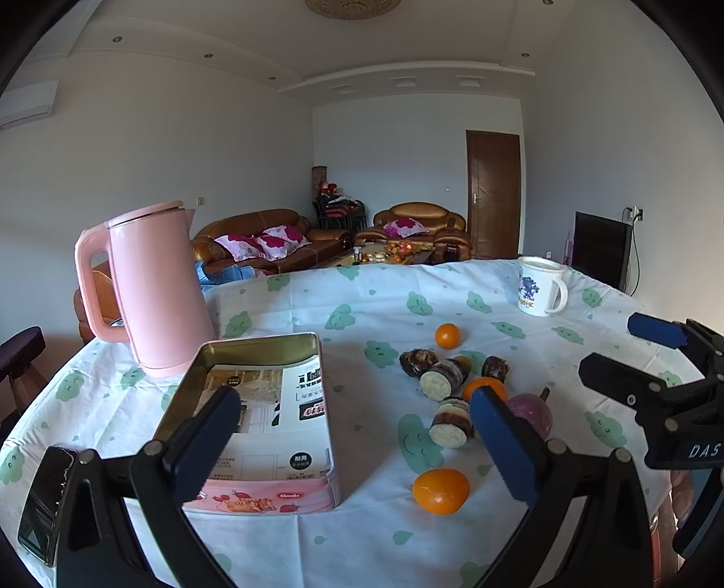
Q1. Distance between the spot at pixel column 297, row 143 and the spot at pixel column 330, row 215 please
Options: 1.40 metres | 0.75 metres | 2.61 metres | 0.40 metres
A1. 1.40 metres

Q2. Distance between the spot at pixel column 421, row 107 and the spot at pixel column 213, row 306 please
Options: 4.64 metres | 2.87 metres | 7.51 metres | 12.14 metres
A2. 4.64 metres

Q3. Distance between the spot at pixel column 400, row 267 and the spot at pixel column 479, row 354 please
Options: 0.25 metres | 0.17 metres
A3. 0.25 metres

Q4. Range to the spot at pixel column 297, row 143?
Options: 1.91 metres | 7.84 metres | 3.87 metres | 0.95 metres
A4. 3.87 metres

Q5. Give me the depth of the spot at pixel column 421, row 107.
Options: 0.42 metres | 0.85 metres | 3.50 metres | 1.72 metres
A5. 3.50 metres

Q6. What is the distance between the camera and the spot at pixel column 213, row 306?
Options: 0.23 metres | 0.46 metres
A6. 0.46 metres

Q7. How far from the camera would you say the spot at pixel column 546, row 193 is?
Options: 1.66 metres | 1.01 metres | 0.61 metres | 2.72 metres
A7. 2.72 metres

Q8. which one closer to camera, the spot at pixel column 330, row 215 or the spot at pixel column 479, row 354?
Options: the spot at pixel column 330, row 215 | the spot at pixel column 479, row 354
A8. the spot at pixel column 479, row 354

